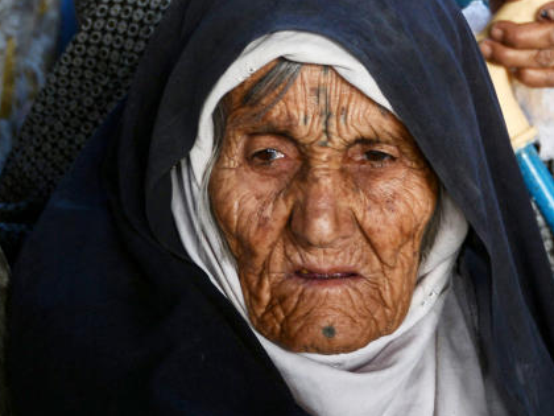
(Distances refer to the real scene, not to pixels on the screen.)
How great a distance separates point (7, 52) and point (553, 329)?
1.34 metres

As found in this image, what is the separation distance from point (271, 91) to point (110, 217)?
29 cm

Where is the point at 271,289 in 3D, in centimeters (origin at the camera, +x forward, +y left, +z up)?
(183, 1, -12)

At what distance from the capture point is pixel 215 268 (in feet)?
6.08

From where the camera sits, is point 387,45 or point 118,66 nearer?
point 387,45

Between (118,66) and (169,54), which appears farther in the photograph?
(118,66)

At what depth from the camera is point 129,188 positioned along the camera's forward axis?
71.1 inches

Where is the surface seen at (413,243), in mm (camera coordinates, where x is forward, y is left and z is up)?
(1848, -195, -51)

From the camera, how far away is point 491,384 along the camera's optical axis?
73.8 inches

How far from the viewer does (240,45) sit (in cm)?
170

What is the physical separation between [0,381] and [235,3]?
1.90 feet

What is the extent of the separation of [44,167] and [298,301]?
2.58 feet

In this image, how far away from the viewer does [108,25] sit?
2.47 metres

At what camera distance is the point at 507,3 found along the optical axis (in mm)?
2208

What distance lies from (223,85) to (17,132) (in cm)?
96

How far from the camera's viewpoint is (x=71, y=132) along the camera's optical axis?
2.42m

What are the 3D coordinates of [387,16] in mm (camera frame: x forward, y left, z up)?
(1719, -146, 253)

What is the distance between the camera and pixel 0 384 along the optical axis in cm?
170

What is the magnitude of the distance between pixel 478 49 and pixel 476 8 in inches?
19.4

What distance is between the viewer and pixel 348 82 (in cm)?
173

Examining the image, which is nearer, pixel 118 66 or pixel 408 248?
pixel 408 248
